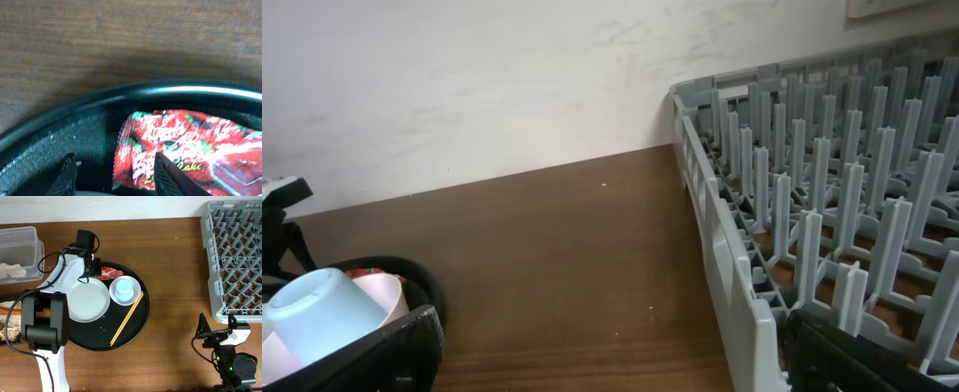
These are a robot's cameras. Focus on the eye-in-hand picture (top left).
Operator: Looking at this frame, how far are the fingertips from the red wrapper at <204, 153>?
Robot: Around 0.054 m
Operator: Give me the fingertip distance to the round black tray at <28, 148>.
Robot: Around 0.060 m
